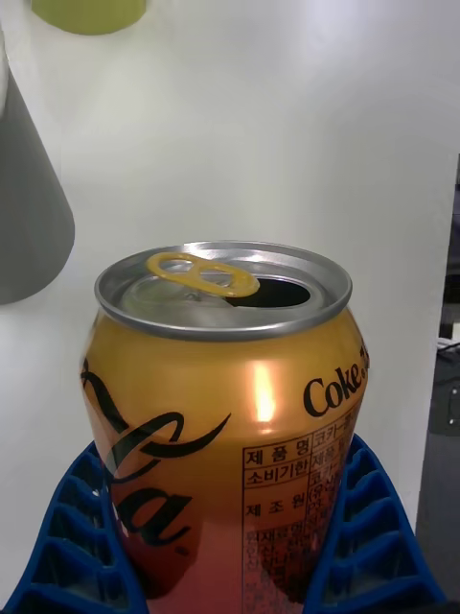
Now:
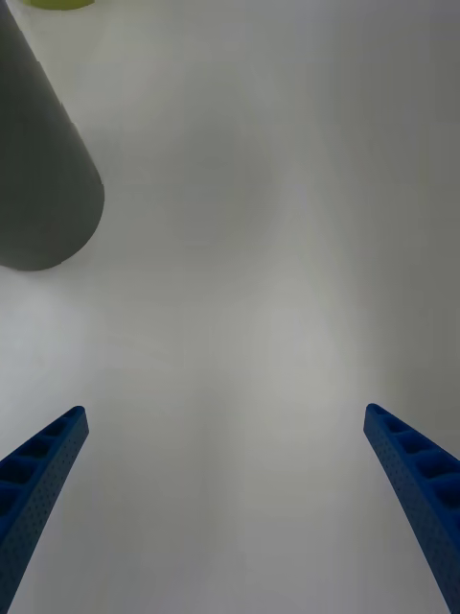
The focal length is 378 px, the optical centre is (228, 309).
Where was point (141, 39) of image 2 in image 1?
[147, 90]
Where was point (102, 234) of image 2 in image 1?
[63, 283]
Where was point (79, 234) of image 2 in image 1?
[39, 283]
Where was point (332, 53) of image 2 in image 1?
[324, 157]
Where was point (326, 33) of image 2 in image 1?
[323, 137]
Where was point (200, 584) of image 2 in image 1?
out of view
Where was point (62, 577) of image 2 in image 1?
out of view
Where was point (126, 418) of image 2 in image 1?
[50, 479]
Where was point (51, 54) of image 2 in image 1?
[49, 76]
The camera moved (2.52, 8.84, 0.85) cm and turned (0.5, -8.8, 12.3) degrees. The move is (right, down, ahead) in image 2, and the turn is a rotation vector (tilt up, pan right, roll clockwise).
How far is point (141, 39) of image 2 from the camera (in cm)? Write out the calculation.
Match in image 1: (147, 90)
Lens distortion: small
Without the rotation = (147, 90) rotated by (-0.5, 8.8, -12.3) degrees = (163, 116)
Shift in y = 116 - 39 = 77 px
Pixels from centre = 116 - 309 = -193 px
Depth = (focal length * move down - pixels from centre * move ahead) / shift = (378 * 8.84 - (-193) * 0.85) / 77 = (3341.52 - (-164.05)) / 77 = 3505.57 / 77 = 45.5 cm
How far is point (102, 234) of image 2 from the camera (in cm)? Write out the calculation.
Match in image 1: (63, 283)
Lens distortion: small
Without the rotation = (63, 283) rotated by (-0.5, 8.8, -12.3) degrees = (127, 315)
Shift in y = 315 - 234 = 81 px
Pixels from centre = 315 - 309 = 6 px
Depth = (focal length * move down - pixels from centre * move ahead) / shift = (378 * 8.84 - 6 * 0.85) / 81 = (3341.52 - 5.1) / 81 = 3336.42 / 81 = 41.2 cm
